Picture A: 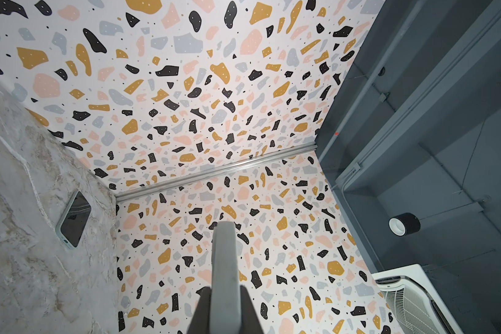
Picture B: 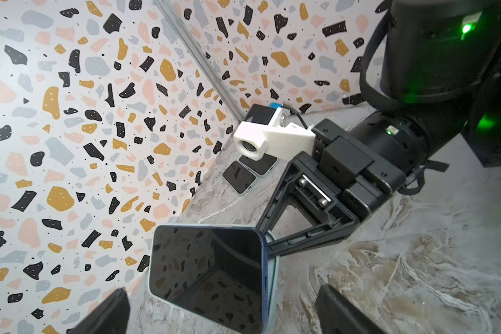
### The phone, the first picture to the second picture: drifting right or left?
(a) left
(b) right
(b)

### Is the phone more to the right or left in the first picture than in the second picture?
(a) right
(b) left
(b)

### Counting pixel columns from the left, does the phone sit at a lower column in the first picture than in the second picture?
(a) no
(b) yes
(b)

